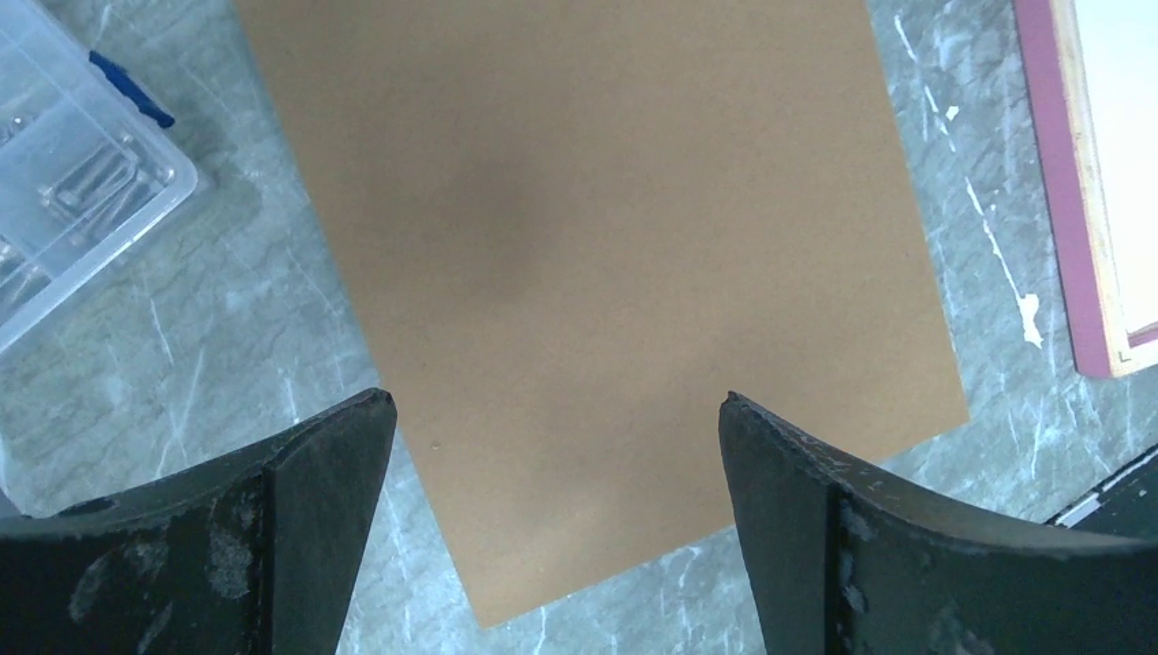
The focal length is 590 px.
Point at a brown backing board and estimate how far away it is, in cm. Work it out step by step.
Position in the image: (605, 173)
Edge pixels: (358, 315), (890, 108)
Size in pixels = sqrt((890 - 358)^2 + (315 - 108)^2) = 571 px
Actual size ≈ 30.2 cm
Depth = focal length * actual size / size in pixels = 590 * 30.2 / 571 = 31.2 cm
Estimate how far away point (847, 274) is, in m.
0.325
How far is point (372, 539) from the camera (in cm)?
29.7
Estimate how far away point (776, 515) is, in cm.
10.6
